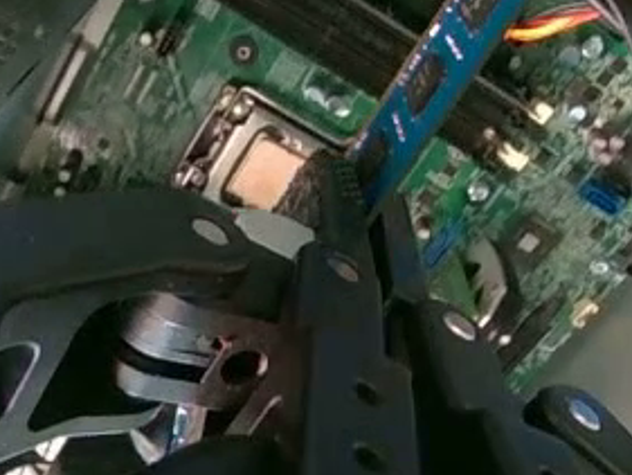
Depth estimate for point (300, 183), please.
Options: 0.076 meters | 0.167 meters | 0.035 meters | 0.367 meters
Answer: 0.167 meters
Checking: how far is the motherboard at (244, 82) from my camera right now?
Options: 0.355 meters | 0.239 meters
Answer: 0.355 meters
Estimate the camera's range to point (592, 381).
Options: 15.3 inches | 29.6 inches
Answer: 15.3 inches
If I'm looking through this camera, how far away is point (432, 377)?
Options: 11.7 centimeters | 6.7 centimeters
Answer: 11.7 centimeters
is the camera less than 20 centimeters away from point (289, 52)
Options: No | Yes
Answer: No
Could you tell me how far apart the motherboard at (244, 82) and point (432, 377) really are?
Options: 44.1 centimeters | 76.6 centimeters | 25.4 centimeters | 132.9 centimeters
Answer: 25.4 centimeters
